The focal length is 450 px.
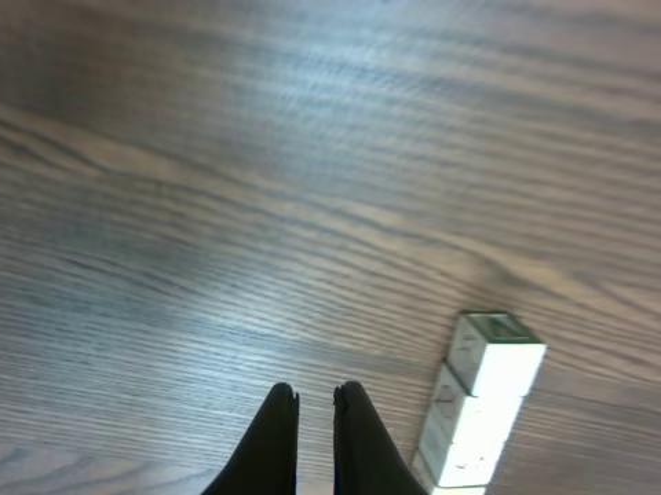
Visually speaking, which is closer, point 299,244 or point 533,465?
point 299,244

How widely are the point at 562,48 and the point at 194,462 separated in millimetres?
265

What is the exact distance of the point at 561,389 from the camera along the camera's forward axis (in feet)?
0.890

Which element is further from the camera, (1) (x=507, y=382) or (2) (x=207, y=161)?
(1) (x=507, y=382)

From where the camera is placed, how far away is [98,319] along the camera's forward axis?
192 mm

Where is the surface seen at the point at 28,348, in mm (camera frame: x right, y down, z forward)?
(-134, 45, 191)

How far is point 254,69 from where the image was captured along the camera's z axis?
0.167 m

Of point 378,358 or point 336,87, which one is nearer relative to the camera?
point 336,87

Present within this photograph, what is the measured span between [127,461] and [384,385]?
0.459 ft

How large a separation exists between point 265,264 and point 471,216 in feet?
0.322

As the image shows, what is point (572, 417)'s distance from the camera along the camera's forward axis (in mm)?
283

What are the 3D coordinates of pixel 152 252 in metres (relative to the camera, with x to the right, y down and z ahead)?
(-0.075, 0.002, 0.186)

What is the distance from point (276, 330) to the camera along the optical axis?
0.700 ft

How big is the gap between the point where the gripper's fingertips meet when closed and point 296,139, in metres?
0.116

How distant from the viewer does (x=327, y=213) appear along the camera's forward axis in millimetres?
196

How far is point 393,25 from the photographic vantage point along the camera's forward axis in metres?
0.172

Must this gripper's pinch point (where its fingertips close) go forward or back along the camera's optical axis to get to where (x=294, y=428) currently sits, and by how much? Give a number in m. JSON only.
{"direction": "back", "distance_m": 0.017}

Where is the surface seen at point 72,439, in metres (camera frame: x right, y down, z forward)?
(-0.127, 0.095, 0.213)

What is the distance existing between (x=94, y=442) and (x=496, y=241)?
0.729 feet

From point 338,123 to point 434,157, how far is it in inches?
1.81

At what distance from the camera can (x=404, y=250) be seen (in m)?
0.211

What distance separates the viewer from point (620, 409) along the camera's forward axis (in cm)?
28.9

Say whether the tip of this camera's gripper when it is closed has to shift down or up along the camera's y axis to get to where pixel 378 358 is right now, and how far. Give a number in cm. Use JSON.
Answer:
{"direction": "down", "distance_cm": 2.3}

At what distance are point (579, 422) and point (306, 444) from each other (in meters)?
0.175

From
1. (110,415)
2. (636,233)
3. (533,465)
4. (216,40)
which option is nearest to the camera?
(216,40)

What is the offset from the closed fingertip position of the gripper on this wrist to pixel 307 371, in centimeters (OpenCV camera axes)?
(-0.6, 2.9, 13.2)

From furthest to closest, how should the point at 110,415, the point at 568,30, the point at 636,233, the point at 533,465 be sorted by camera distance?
the point at 533,465 → the point at 636,233 → the point at 110,415 → the point at 568,30
